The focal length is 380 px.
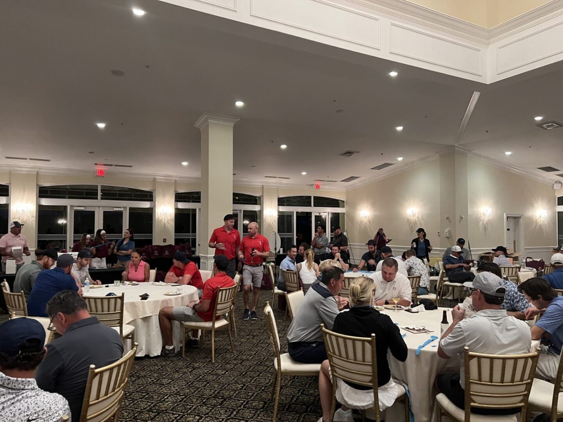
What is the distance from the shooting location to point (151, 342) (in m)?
4.44

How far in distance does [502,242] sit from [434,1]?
9.58 meters

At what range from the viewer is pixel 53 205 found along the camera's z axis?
1274 cm

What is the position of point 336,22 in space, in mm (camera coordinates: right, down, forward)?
(667, -2286, 4574)

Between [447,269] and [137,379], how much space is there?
6236mm

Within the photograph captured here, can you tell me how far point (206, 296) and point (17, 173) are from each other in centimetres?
1111

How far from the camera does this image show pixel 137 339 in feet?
14.3

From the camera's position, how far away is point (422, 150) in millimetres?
11203

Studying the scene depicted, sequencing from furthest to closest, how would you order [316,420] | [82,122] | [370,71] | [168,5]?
[82,122]
[370,71]
[168,5]
[316,420]

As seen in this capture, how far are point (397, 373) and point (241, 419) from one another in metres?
1.31

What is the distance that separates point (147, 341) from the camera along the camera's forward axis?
4.43 m

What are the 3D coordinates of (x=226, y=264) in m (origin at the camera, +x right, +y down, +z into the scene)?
(-0.67, 0.65, 4.58)

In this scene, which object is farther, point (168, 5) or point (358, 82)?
point (358, 82)

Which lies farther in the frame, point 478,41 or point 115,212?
point 115,212

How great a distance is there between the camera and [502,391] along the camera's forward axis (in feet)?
7.14

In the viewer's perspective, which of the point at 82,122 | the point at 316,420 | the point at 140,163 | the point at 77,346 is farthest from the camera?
the point at 140,163

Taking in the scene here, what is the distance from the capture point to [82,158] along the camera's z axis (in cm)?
1154

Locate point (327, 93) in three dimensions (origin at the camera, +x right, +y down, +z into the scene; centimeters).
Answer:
(80, -203, 652)

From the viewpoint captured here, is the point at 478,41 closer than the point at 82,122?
Yes

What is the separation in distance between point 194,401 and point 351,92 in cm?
523

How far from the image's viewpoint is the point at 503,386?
216 cm

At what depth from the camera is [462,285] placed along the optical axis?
22.9 feet

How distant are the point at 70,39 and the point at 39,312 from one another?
3.25 meters
